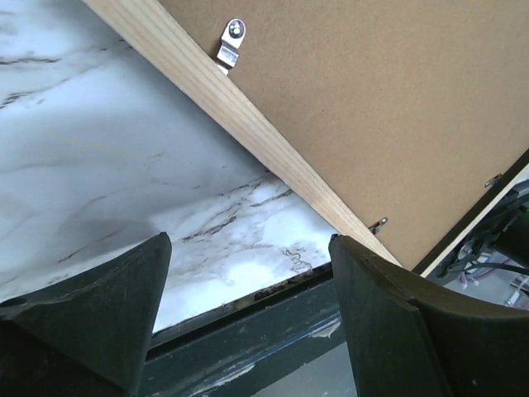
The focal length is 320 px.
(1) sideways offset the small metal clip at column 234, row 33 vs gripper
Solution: 5 mm left
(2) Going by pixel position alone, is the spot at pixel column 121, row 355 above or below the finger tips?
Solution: below
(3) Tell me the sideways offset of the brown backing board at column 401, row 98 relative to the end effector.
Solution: 83 mm right
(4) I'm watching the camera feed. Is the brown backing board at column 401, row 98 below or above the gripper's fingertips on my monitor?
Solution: above
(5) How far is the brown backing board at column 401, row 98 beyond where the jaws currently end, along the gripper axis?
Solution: 80 mm
